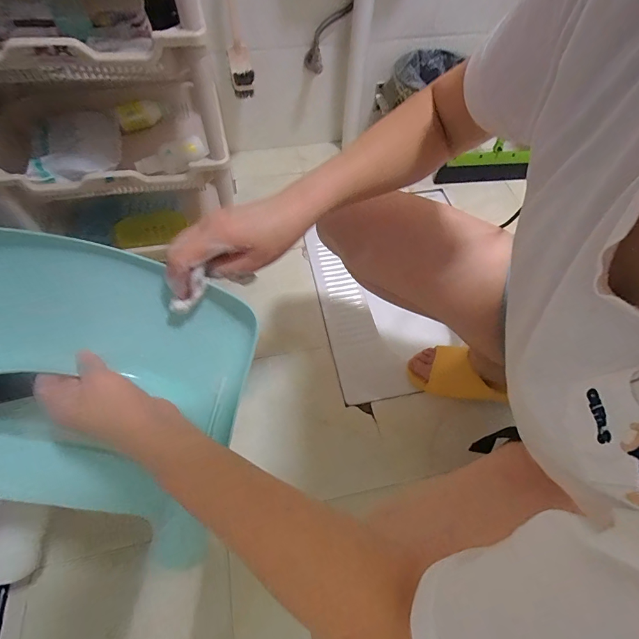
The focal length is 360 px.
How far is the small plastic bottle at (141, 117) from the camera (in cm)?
75.4
